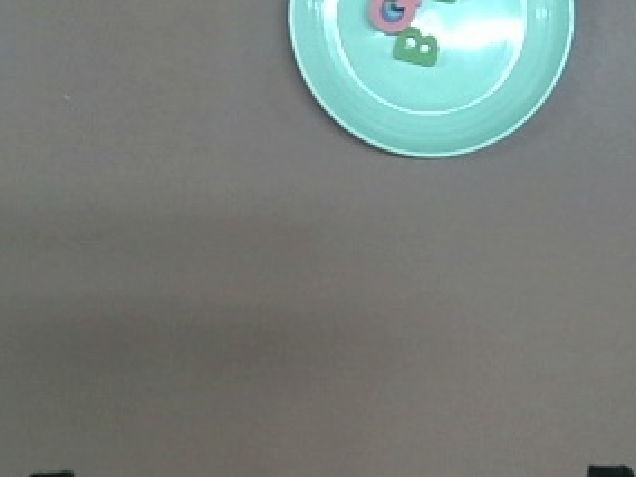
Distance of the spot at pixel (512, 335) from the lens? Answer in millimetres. Looks like 639 mm.
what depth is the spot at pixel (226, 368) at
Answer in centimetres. 66.0 cm from the camera.
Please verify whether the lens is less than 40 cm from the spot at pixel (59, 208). nope
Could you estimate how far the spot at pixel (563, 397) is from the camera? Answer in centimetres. I'd say 64.3 cm.
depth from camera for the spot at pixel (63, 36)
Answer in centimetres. 63.3 cm, roughly.
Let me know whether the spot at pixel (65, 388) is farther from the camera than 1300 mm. nope
